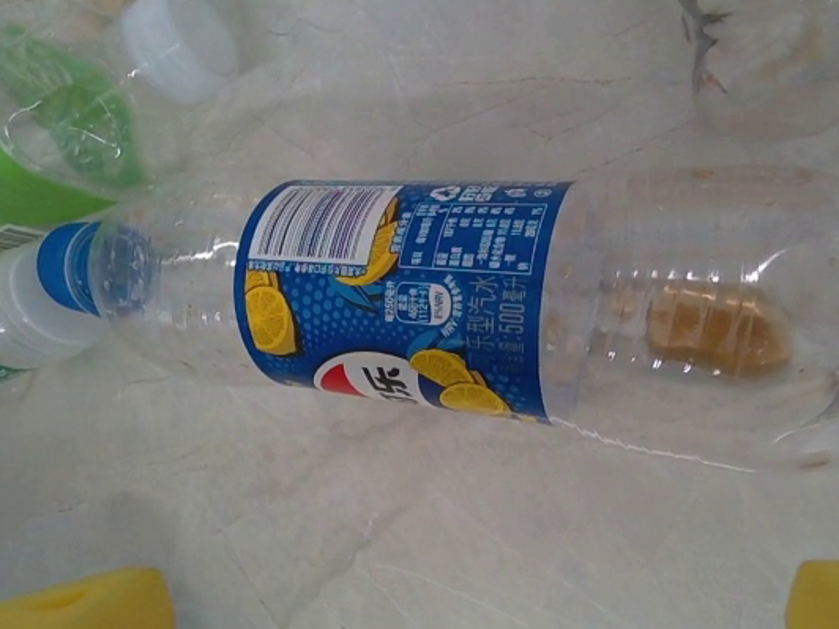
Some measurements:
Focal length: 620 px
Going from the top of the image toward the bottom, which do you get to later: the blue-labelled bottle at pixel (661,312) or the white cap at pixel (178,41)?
The blue-labelled bottle.
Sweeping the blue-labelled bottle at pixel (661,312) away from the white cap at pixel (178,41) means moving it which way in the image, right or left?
Right.
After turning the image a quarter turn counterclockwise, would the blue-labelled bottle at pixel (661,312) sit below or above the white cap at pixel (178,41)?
Above.
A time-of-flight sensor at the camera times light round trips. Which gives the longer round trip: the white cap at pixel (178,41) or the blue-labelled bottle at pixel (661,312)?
The white cap.
